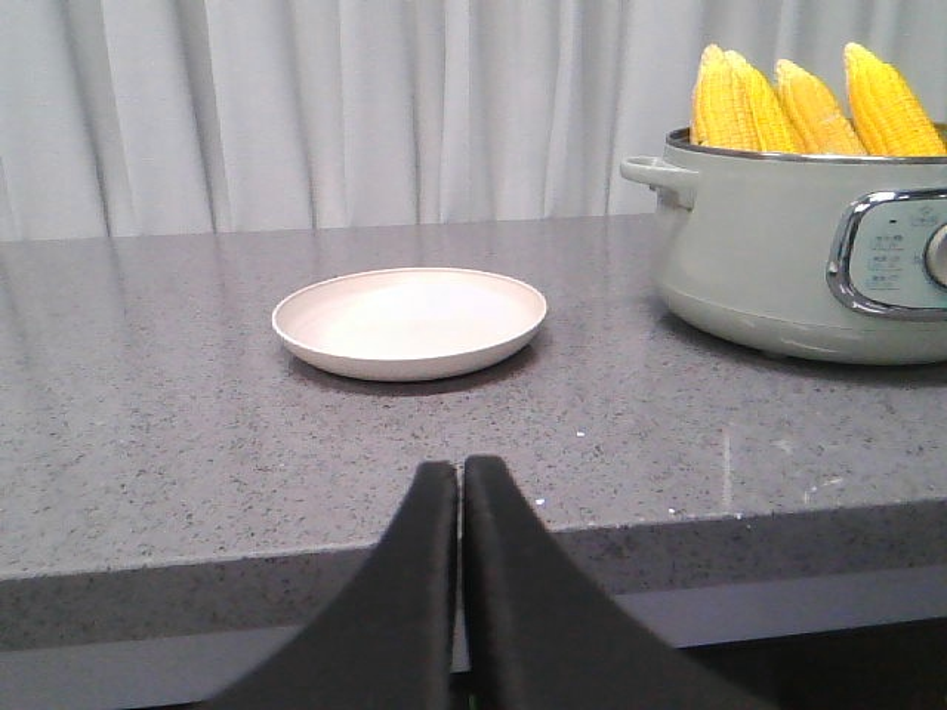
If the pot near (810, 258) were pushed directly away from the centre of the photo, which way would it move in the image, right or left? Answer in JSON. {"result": "right"}
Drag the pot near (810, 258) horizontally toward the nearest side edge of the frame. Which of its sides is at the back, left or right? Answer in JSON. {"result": "left"}
